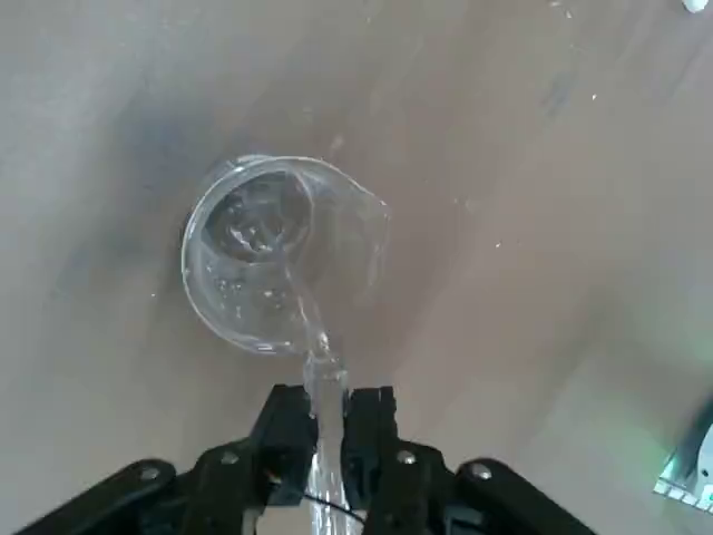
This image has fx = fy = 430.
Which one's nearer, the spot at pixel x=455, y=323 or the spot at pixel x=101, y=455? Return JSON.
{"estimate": "spot at pixel x=101, y=455"}

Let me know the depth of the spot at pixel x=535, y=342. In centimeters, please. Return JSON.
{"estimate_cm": 36.3}

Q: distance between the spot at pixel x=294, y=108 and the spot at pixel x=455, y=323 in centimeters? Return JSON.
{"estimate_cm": 19.0}

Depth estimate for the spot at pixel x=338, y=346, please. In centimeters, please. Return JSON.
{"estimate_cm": 29.6}

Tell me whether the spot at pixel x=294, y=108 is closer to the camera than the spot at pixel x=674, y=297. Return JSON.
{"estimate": true}

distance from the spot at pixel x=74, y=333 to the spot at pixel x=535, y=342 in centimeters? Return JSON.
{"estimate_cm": 33.2}

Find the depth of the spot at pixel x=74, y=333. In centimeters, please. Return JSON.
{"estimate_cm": 23.4}

